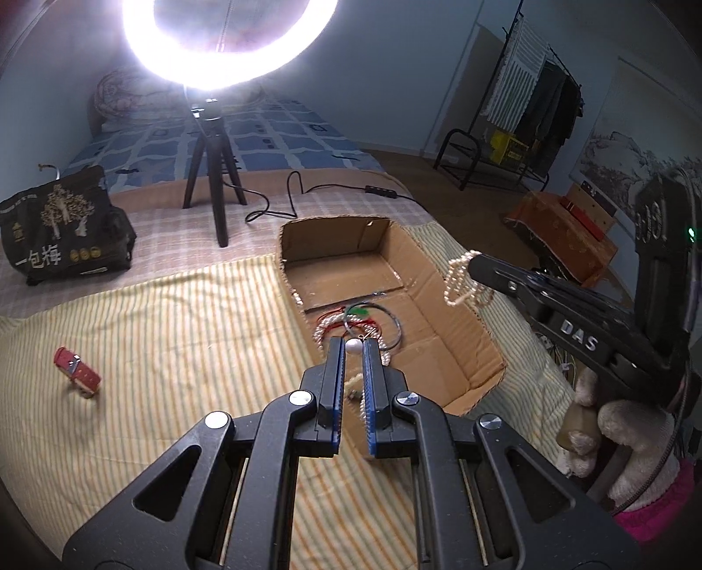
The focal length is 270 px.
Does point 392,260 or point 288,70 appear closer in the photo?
point 392,260

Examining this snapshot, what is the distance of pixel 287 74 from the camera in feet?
3.99

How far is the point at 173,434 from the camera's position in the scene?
0.561 ft

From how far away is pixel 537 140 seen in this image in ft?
5.65

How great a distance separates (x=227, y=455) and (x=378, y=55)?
1.96m

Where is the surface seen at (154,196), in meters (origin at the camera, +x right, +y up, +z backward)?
(-0.363, 0.148, -0.386)

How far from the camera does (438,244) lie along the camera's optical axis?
47.4cm

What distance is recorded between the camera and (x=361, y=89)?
148.4 cm

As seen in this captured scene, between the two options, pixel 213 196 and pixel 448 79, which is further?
pixel 448 79

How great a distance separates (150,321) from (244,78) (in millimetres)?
308

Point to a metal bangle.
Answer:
[373,324]

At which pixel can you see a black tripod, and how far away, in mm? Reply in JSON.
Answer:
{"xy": [210, 175], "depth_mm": 313}

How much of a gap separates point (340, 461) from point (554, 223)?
5.489 ft

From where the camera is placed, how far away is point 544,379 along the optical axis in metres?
0.32

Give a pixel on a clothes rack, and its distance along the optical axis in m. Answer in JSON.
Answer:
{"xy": [526, 114], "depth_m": 1.623}

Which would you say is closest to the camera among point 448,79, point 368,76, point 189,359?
point 189,359

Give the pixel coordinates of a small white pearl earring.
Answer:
[354,346]

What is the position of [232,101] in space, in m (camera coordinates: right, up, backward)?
(-0.469, 0.692, -0.831)

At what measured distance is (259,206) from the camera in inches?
17.16

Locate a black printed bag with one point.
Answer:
[61,227]

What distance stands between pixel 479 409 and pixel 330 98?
5.857 ft

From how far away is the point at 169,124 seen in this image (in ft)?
2.31

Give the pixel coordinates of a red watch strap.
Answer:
(76, 370)
